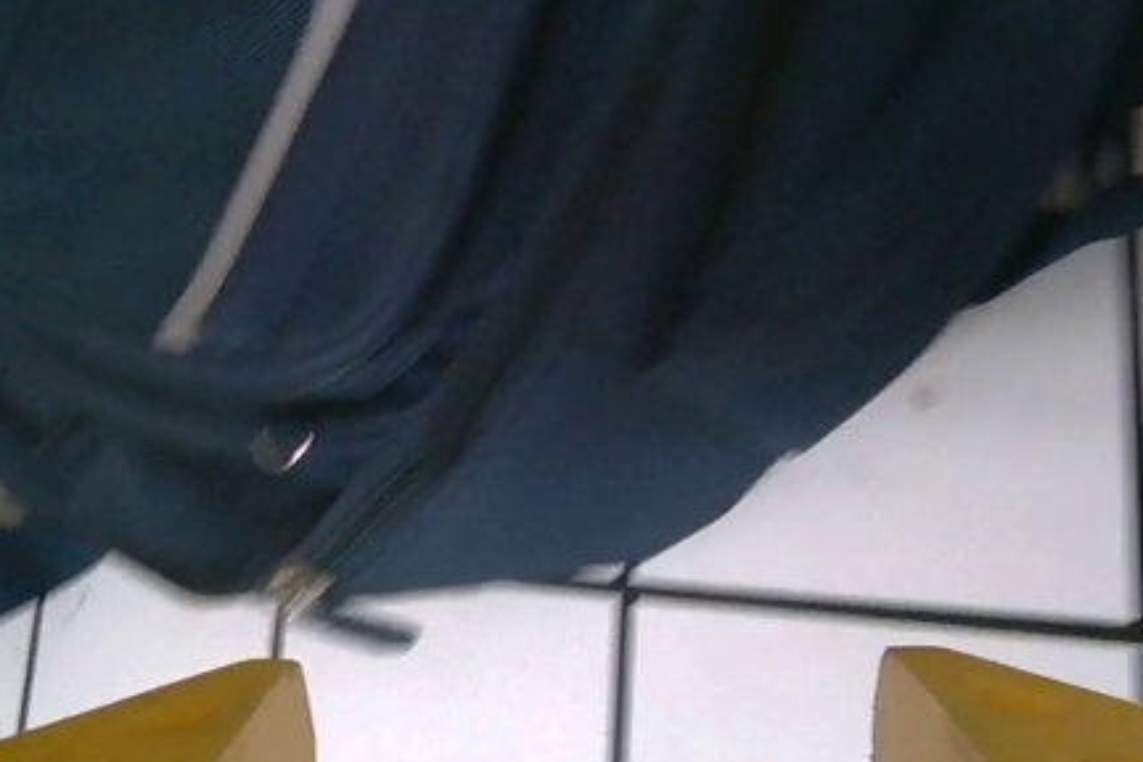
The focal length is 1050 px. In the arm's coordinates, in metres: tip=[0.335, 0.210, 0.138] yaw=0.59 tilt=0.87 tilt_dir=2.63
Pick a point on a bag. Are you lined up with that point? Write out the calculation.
Bag: at (646, 78)
Where the gripper would land if it went straight down: (899, 666)
Error right in the image: about -0.018 m
Error up in the image: about 0.096 m
Image right, in the arm's axes = (cos(yaw), sin(yaw)) = (cos(0.59), sin(0.59)) = (0.831, 0.556)
Image up, in the arm's axes = (-sin(yaw), cos(yaw)) = (-0.556, 0.831)
Move = error right * image right + error up * image up = -0.018 * (0.831, 0.556) + 0.096 * (-0.556, 0.831) = (-0.068, 0.070) m
Goal = tip + move = (0.335, 0.210) + (-0.068, 0.070) = (0.267, 0.280) m
Distance to move = sqrt((-0.068)^2 + 0.070^2) = 0.098 m
Lined up (within 0.02 m)? 0.098 >= 0.02, so no
